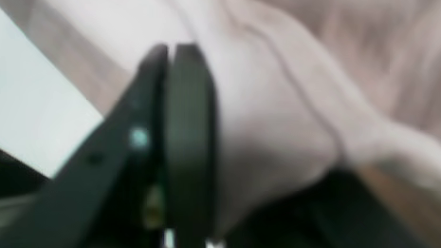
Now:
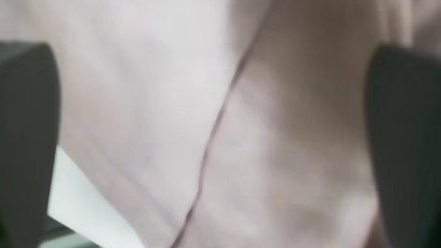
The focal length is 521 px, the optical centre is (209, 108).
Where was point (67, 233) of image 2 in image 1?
hidden
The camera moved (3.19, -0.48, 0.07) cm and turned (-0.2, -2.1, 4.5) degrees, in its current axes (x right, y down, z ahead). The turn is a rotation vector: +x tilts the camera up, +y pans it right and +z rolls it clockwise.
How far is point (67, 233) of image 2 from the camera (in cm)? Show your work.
In image 1: hidden, so can't triangulate
Depth by eye ≈ 38.9 cm
